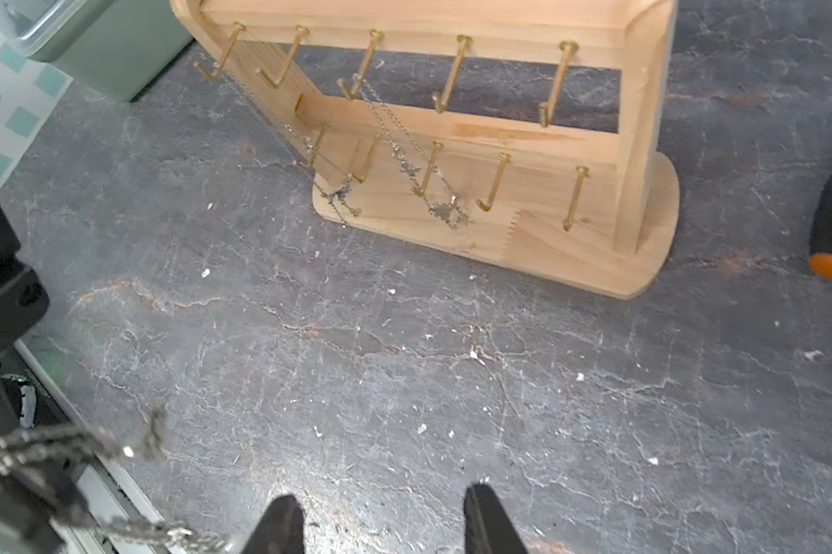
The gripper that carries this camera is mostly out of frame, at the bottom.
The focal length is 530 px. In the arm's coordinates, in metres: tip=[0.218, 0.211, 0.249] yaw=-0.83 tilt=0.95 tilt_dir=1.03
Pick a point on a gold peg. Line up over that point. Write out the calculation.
Gold peg: at (566, 46)
Spot straight below the gripper: (539, 515)
Offset right in the image ≈ 0.047 m
Offset up in the image ≈ 0.144 m
Image right, in the arm's axes = (cos(yaw), sin(yaw)) = (cos(-0.83), sin(-0.83)) = (0.675, -0.738)
Image up, in the arm's axes = (-sin(yaw), cos(yaw)) = (0.738, 0.675)
Move = offset right × image right + offset up × image up = 0.047 × (0.675, -0.738) + 0.144 × (0.738, 0.675) = (0.138, 0.063) m
Goal = tip + move = (0.218, 0.211) + (0.138, 0.063) = (0.356, 0.274) m
Distance to move = √(0.138² + 0.063²) = 0.152 m
Lined up before the move (within 0.02 m)? 0.152 ≥ 0.02, so no
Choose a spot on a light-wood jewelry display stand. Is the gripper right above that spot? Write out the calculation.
Light-wood jewelry display stand: at (545, 200)
Spot straight below the gripper: (539, 515)
Offset right in the image ≈ 0.026 m
Offset up in the image ≈ 0.173 m
Image right, in the arm's axes = (cos(yaw), sin(yaw)) = (cos(-0.83), sin(-0.83)) = (0.675, -0.738)
Image up, in the arm's axes = (-sin(yaw), cos(yaw)) = (0.738, 0.675)
Move = offset right × image right + offset up × image up = 0.026 × (0.675, -0.738) + 0.173 × (0.738, 0.675) = (0.145, 0.098) m
Goal = tip + move = (0.218, 0.211) + (0.145, 0.098) = (0.363, 0.309) m
Distance to move = √(0.145² + 0.098²) = 0.175 m
Lined up (within 0.02 m)? 0.175 ≥ 0.02, so no
